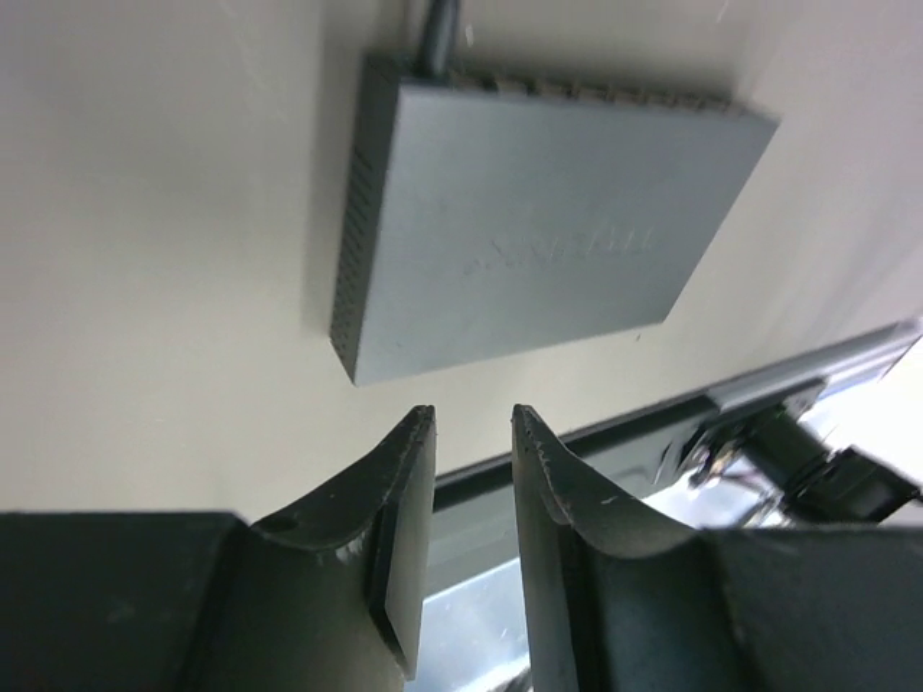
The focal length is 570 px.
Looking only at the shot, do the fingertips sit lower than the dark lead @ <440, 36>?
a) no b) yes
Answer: b) yes
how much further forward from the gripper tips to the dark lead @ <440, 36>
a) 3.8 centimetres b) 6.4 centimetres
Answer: b) 6.4 centimetres
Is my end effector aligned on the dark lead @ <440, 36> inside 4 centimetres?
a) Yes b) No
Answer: b) No
